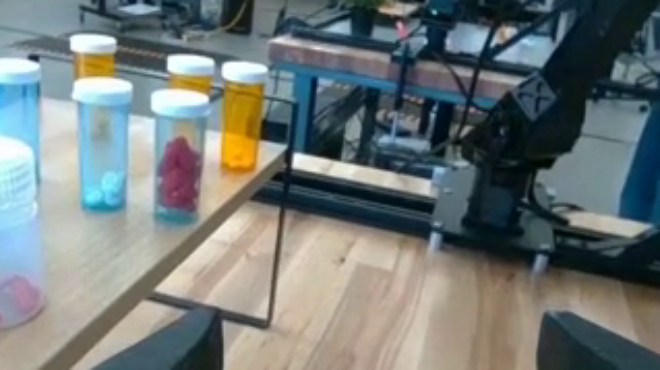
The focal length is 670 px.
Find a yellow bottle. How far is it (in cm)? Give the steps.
Location: (243, 75)
Opposite edges: (245, 63), (245, 170)
Apparent size = 170 - 63 = 107 px
True size ≈ 6.5 cm
Distance = focal length · true size / apparent size = 670 · 6.5 / 107 = 40.7 cm
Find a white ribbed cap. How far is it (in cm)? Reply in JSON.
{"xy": [96, 89], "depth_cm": 31.3}
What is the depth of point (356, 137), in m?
2.938
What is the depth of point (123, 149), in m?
0.331
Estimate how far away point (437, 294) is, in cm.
60.1
